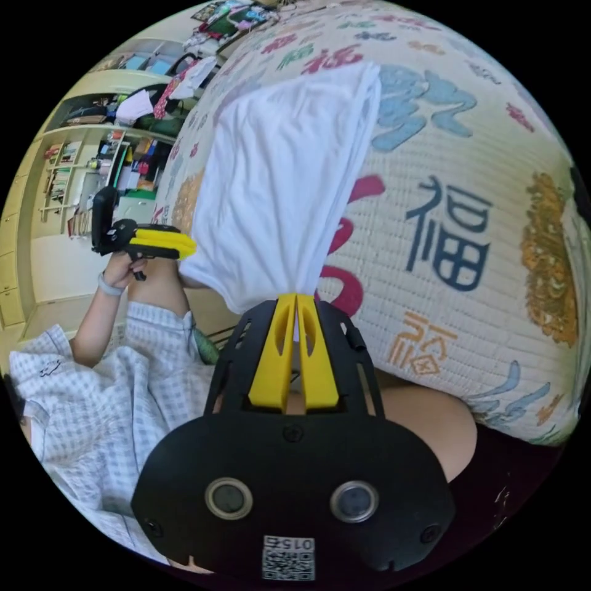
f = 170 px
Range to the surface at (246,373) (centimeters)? 6.8 centimeters.
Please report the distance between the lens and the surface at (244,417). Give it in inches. 1.9 inches.
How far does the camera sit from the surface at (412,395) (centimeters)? 17.2 centimeters.
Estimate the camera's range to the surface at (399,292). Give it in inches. 6.1 inches.
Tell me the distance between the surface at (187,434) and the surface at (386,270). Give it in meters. 0.190 meters.
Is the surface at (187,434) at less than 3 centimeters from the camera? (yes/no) No.
